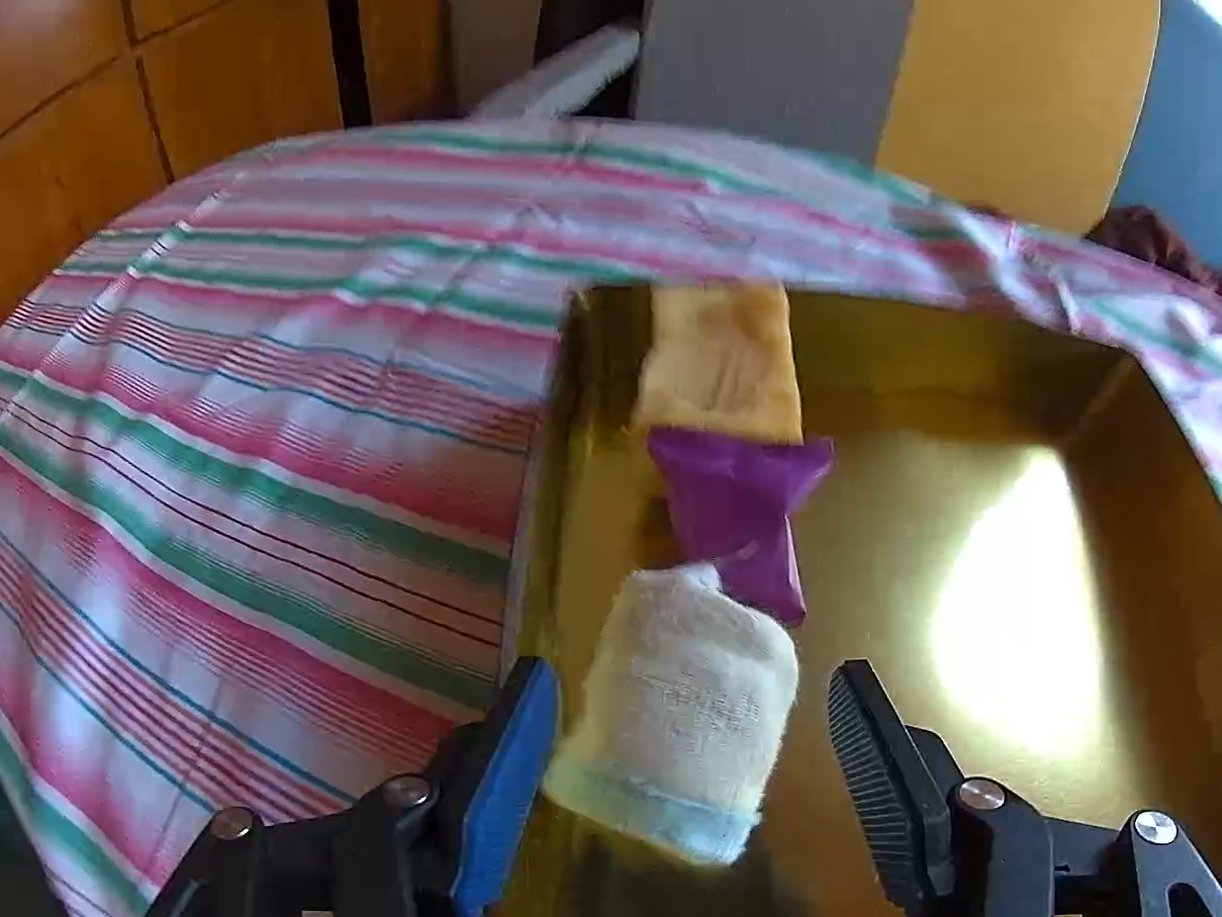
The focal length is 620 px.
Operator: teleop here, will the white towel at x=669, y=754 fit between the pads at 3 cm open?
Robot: nope
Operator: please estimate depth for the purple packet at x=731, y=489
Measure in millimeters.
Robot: about 184 mm
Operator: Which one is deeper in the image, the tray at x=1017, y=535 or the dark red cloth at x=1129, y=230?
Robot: the dark red cloth
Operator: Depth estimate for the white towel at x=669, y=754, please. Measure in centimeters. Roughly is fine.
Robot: about 14 cm
